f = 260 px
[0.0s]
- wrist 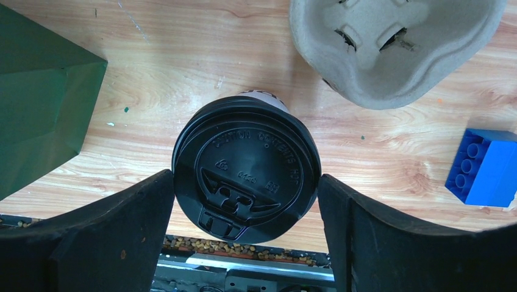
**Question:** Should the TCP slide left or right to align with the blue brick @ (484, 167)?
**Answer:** Right

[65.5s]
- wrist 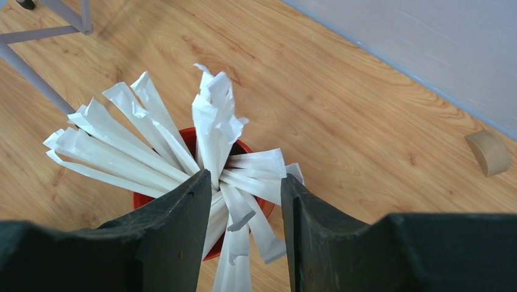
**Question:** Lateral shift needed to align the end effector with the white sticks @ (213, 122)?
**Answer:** 17 millimeters left

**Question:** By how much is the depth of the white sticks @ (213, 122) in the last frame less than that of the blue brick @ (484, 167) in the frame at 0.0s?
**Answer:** 81 millimeters

